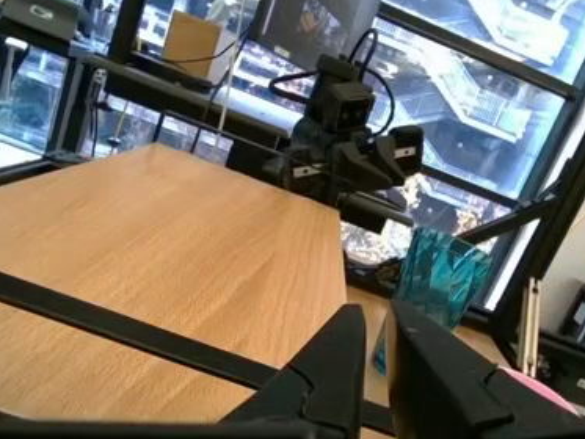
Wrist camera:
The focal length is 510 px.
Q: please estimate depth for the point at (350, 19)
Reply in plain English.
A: Looking through the camera, the point at (350, 19) is about 106 centimeters away.
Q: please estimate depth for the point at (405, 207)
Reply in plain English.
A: Looking through the camera, the point at (405, 207) is about 121 centimeters away.
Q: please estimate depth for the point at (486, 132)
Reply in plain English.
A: Looking through the camera, the point at (486, 132) is about 330 centimeters away.
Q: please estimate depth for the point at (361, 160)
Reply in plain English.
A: Looking through the camera, the point at (361, 160) is about 60 centimeters away.
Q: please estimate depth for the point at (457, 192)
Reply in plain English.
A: Looking through the camera, the point at (457, 192) is about 339 centimeters away.
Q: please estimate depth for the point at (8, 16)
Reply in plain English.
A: Looking through the camera, the point at (8, 16) is about 191 centimeters away.
